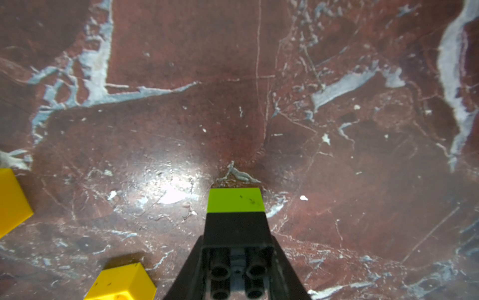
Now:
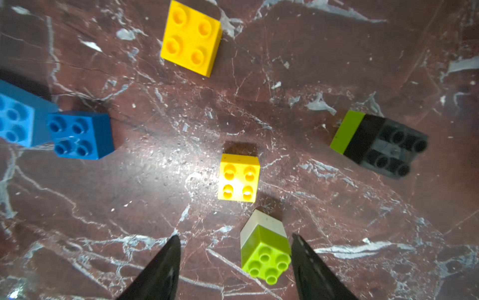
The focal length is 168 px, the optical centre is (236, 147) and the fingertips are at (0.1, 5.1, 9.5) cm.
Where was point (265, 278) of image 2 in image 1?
out of view
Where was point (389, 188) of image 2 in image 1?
[309, 242]
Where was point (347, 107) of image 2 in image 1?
[209, 187]
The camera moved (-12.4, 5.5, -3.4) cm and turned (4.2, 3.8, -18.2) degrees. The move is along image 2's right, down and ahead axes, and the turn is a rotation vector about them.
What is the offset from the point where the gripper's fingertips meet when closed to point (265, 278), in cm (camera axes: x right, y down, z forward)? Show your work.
Match in image 1: out of view, so can't triangulate
Estimated depth ~ 13.8 cm
Right of the camera ~ 2.5 cm
Down from the camera ~ 10.0 cm
From the fingertips = (right, down, depth) - fingertips = (2.5, 10.0, 13.8) - (0.1, 5.1, 9.5) = (2.4, 4.9, 4.3) cm
Between the fingers? no
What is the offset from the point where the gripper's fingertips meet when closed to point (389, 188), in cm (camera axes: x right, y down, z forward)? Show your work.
Match in image 1: (309, 242)
Lens distortion: small
Without the rotation = (309, 242) rotated by (-4.2, -3.8, 18.2) degrees = (264, 274)
Disparity in x = 264 - 389 = -125 px
Pixels from centre = 264 - 236 = 28 px
Depth = (focal length * move right - pixels from centre * move ahead) / disparity = (168 * (-12.4) - 28 * (-3.4)) / (-125) = (-2083.2 - (-95.2)) / (-125) = -1988 / (-125) = 15.9 cm
Right of the camera ~ 14.5 cm
Down from the camera ~ 3.6 cm
From the fingertips = (right, down, depth) - fingertips = (14.5, 3.6, 15.9) - (0.1, 5.1, 9.5) = (14.4, -1.5, 6.4) cm
Between the fingers? no
